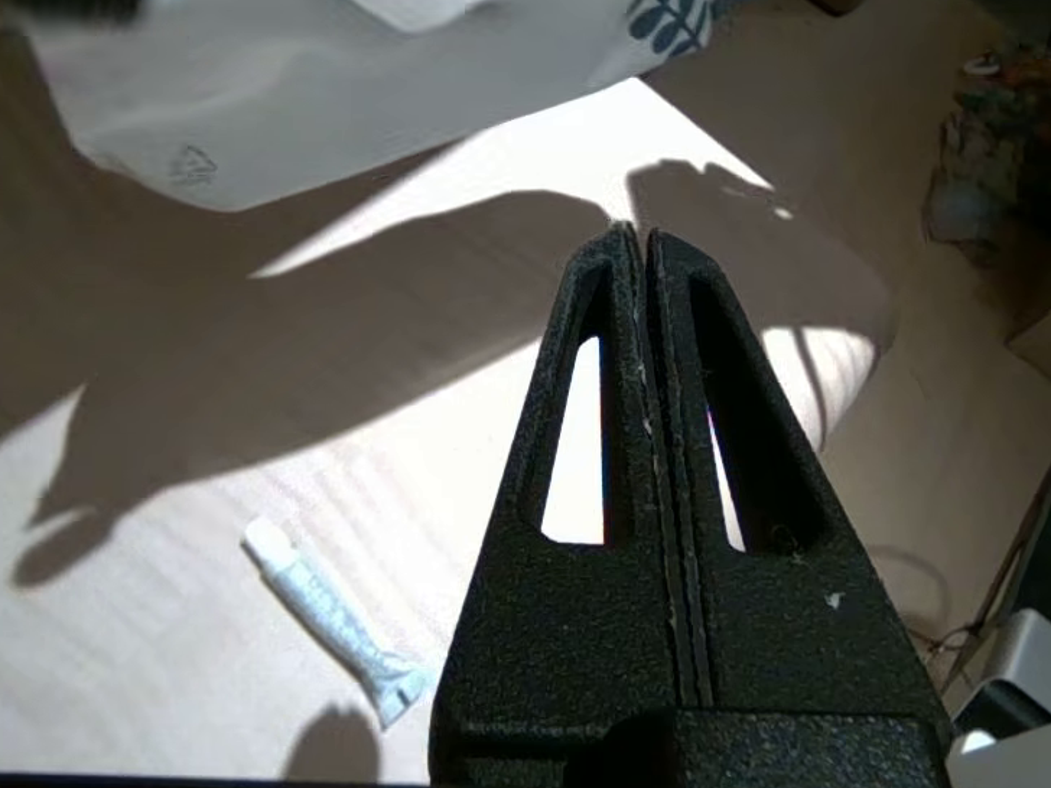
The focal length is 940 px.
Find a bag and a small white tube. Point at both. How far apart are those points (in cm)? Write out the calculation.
Bag: at (326, 78), depth: about 20.4 cm
Small white tube: at (334, 622), depth: about 27.9 cm
Offset across the image: about 14.5 cm
Depth offset = 27.9 - 20.4 = 7.5 cm
Straight-line distance = sqrt(offset across the image^2 + depth offset^2) = sqrt(14.5^2 + 7.5^2) = 16.3 cm
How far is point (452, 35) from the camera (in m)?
0.21
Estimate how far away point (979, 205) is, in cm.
171.5
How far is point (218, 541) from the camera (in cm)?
28.8
